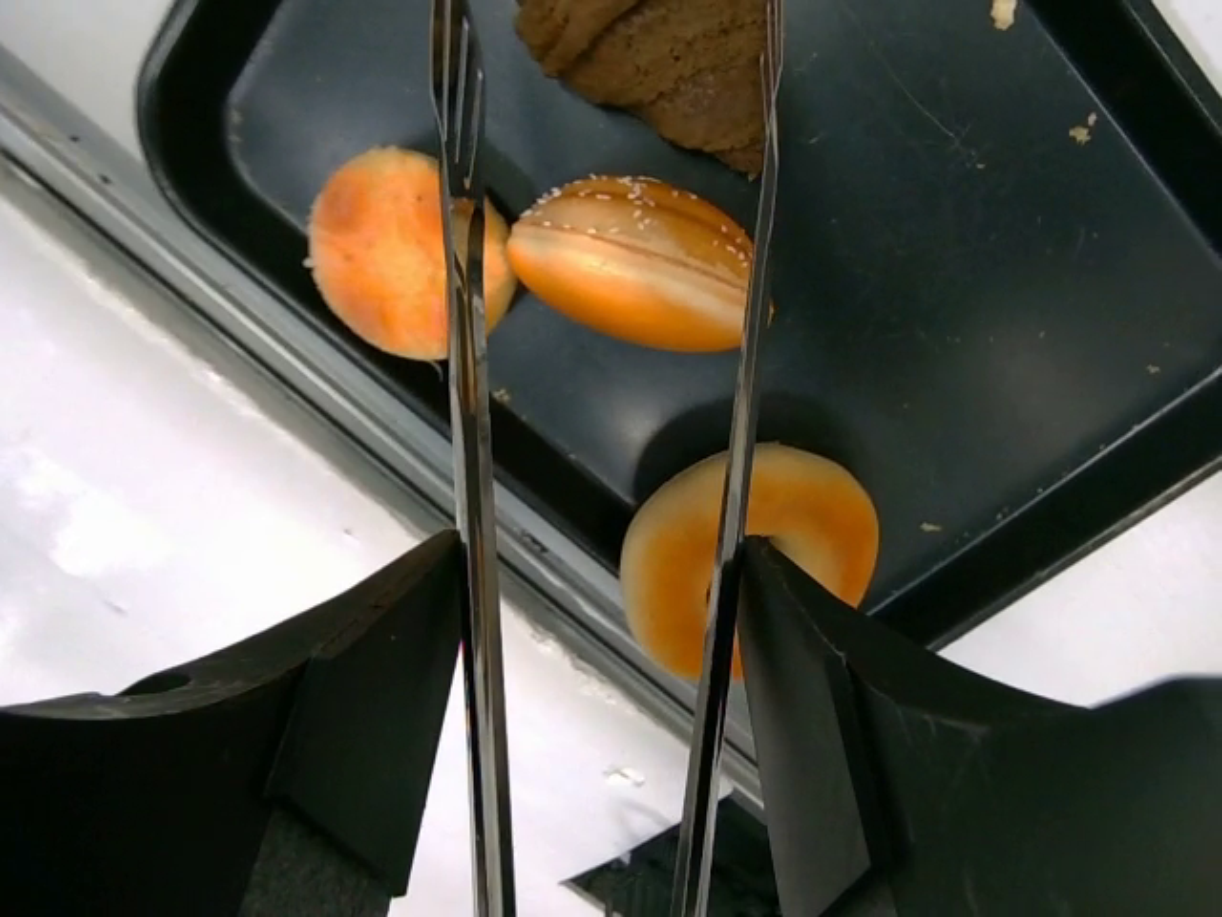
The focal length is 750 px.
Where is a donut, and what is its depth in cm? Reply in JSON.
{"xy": [802, 526], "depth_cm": 25.6}
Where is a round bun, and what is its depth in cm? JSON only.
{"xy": [382, 249], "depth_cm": 23.0}
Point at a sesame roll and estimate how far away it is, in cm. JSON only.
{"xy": [634, 262], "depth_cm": 21.2}
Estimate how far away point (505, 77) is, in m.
0.238
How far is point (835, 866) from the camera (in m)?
0.077
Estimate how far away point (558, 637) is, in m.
0.333
